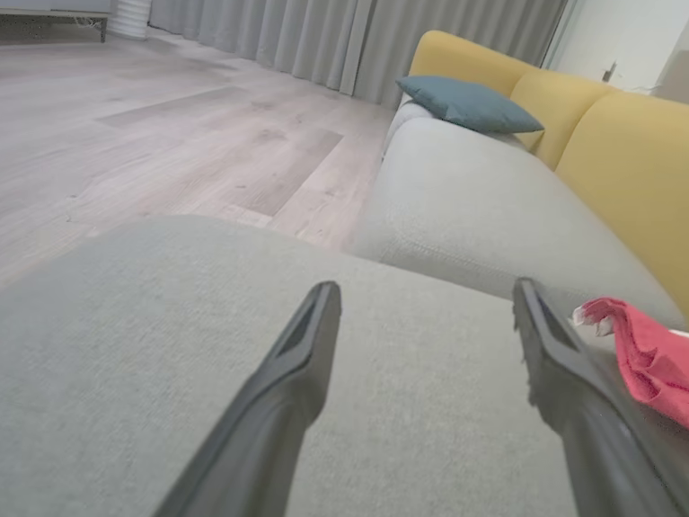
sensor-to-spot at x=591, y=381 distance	3 inches
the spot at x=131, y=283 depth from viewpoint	14 inches
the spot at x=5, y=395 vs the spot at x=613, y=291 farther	the spot at x=613, y=291
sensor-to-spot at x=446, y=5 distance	129 inches
